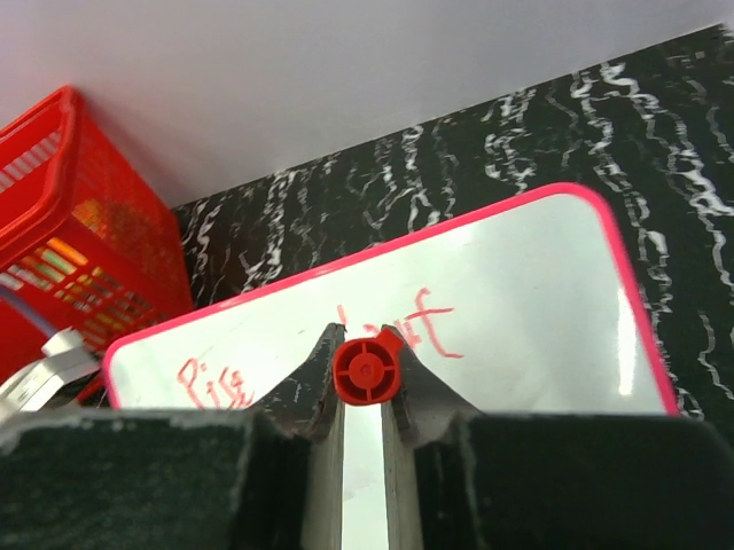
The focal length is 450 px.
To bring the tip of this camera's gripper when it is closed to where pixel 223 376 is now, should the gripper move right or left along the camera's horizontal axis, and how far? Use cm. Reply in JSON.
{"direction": "left", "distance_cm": 9.8}

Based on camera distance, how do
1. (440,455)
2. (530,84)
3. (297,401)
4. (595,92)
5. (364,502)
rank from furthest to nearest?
1. (530,84)
2. (595,92)
3. (364,502)
4. (297,401)
5. (440,455)

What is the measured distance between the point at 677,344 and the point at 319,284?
0.924ft

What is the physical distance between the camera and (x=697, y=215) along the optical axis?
1.293 feet

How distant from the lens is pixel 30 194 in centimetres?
64.6

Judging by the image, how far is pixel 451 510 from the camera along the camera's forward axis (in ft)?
0.143

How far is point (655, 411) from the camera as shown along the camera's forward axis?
0.715 ft

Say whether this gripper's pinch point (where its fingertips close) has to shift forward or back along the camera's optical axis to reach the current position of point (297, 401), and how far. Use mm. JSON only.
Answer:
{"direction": "back", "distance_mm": 66}

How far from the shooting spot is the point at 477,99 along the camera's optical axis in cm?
59.9

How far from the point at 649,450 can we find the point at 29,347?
61.3cm

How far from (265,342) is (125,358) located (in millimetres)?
113

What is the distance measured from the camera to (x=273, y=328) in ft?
0.945

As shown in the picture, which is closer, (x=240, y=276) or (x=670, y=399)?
(x=670, y=399)

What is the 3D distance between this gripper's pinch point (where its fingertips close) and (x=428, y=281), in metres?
0.116

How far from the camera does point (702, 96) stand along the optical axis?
0.462 metres

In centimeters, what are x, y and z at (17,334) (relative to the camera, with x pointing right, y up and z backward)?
(-37.6, -5.8, -47.2)

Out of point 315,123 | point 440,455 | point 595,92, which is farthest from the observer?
point 315,123

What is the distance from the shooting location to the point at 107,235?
1.565ft

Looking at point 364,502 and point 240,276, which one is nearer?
point 364,502

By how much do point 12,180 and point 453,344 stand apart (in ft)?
2.278

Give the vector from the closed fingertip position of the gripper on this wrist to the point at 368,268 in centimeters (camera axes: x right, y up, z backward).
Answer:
(0.0, 2.6, -11.9)

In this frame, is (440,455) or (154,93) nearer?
(440,455)

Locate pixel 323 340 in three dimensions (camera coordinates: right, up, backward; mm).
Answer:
(-13, -17, -126)

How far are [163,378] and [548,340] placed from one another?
0.833 ft

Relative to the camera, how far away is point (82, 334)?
1.679ft

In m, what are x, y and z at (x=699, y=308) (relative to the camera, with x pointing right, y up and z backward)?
(0.260, -0.023, -0.352)

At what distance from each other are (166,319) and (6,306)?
16.1 centimetres
